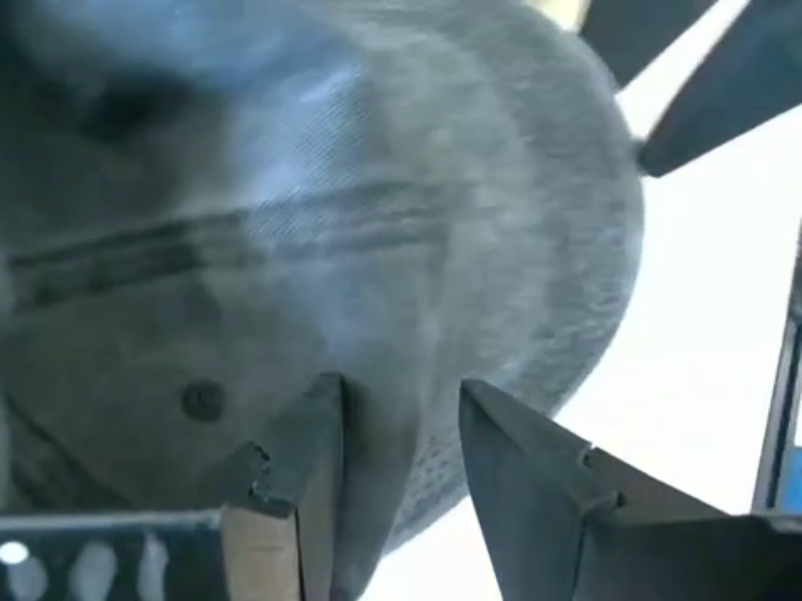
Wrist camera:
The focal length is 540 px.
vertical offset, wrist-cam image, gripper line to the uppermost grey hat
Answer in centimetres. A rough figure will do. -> 4 up
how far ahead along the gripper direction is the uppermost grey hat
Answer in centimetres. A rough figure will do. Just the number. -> 4
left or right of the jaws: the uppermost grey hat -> left
